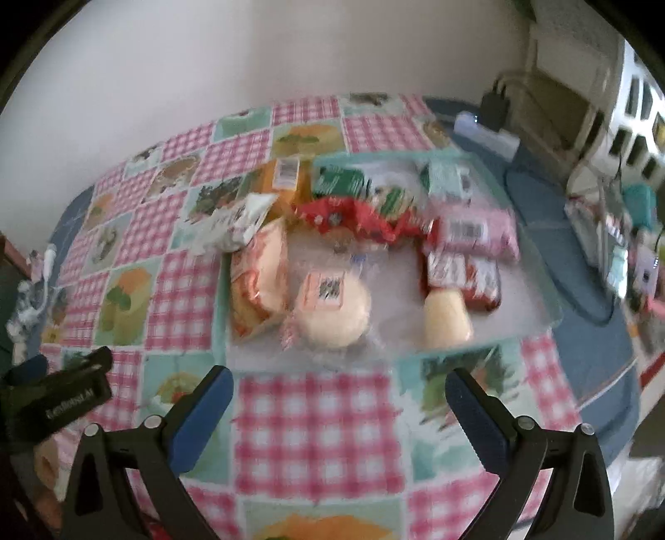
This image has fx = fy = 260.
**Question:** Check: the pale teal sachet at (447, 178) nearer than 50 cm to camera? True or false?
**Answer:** True.

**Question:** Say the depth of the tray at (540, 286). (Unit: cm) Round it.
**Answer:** 19 cm.

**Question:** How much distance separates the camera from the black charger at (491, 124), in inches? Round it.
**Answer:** 11 in.

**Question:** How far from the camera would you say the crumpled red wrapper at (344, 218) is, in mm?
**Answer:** 192 mm.

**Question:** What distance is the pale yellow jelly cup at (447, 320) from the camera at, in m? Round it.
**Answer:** 0.16 m.

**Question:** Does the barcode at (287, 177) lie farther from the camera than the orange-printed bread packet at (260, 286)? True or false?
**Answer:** True.

